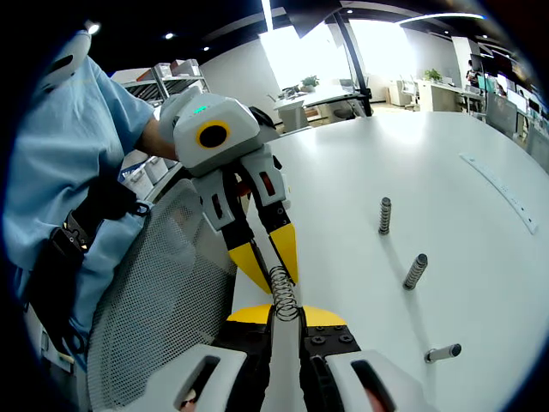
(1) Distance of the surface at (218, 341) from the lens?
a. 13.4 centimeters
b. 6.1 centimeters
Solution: b.
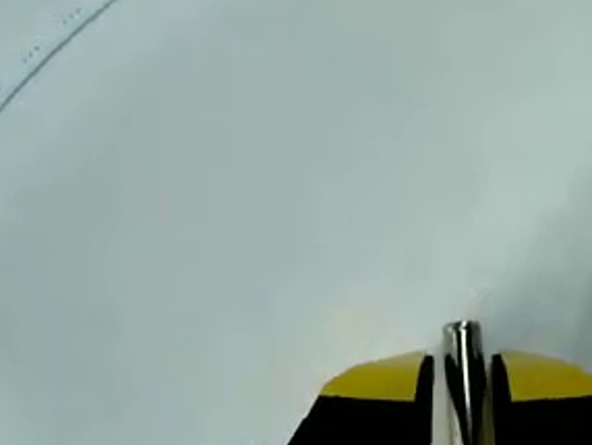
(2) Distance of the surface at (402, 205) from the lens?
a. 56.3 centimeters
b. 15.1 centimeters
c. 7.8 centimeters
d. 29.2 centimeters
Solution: b.
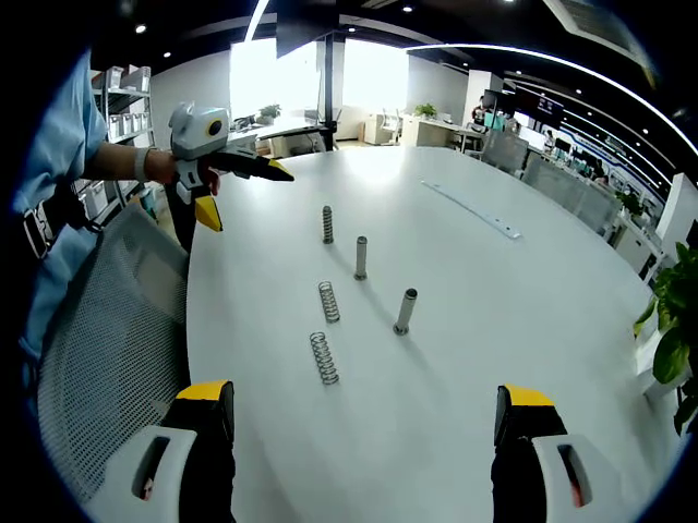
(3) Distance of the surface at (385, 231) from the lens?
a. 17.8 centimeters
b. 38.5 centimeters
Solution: b.
